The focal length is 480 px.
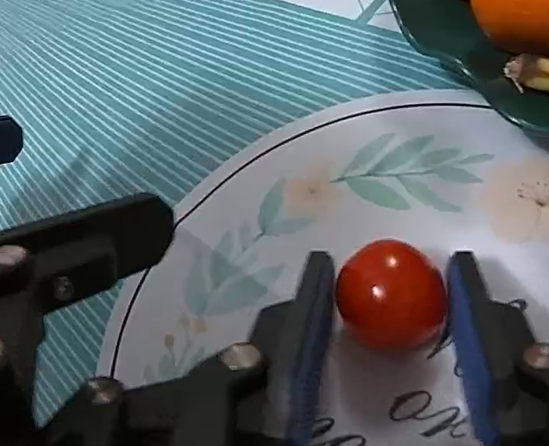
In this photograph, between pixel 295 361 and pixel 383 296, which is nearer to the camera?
pixel 295 361

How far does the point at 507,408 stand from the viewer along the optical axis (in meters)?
0.070

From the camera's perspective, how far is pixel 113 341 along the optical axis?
153 millimetres

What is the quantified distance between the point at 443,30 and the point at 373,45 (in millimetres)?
37

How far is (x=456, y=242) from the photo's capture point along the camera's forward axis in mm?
129

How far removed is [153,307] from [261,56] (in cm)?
11.0

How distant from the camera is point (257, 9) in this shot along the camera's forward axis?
21.0 cm

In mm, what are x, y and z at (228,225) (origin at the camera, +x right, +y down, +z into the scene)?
(-15, 1, 158)

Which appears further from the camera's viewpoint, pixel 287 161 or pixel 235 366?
pixel 287 161

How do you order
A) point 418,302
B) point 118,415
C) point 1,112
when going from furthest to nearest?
1. point 1,112
2. point 418,302
3. point 118,415

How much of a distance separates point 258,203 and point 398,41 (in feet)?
0.277

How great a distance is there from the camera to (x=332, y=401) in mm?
122

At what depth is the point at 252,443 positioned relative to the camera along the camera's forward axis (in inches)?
2.98

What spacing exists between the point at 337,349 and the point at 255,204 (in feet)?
0.183

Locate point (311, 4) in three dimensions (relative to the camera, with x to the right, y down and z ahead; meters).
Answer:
(0.014, -0.098, 0.200)

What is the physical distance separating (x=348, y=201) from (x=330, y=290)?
4.1 centimetres

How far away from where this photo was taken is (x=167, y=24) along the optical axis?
22.9cm

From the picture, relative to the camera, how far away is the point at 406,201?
0.141m

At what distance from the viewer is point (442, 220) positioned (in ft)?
0.439

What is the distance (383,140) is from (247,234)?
54 mm

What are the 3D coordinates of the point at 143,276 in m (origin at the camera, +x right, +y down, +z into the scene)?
(-0.045, 0.019, 0.161)

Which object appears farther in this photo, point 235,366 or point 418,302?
point 418,302

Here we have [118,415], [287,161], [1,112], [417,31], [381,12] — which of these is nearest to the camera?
[118,415]
